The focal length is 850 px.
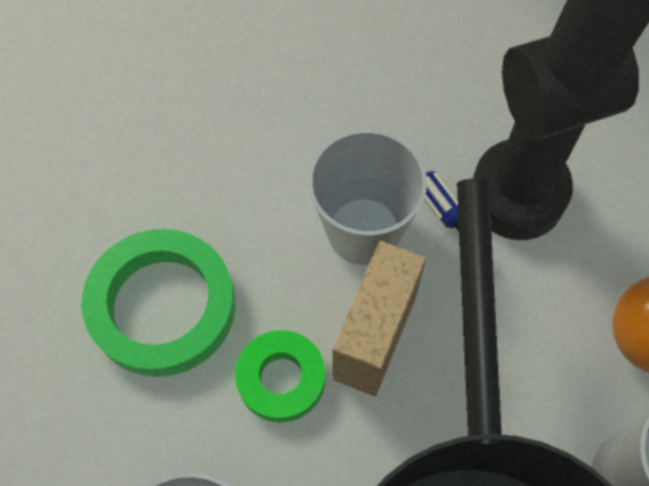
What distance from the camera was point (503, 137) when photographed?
736mm

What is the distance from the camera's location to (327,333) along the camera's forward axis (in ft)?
2.19

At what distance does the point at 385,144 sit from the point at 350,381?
18.0cm

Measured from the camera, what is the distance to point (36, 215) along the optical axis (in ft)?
2.33

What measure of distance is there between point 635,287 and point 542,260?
87 mm

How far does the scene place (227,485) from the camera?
599 mm

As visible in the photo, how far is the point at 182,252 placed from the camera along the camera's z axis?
670mm

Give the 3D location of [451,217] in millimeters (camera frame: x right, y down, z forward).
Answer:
(103, -20, 682)

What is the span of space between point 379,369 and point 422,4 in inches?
15.06

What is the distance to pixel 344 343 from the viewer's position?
0.57m

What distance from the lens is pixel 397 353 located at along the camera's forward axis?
25.98 inches

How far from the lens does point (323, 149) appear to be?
63.0 cm

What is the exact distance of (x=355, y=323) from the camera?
58.0 cm

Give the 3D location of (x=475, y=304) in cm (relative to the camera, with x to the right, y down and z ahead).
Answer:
(9.7, 4.0, 53.9)

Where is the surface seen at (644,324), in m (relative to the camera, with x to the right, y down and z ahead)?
(0.232, 0.059, 0.601)
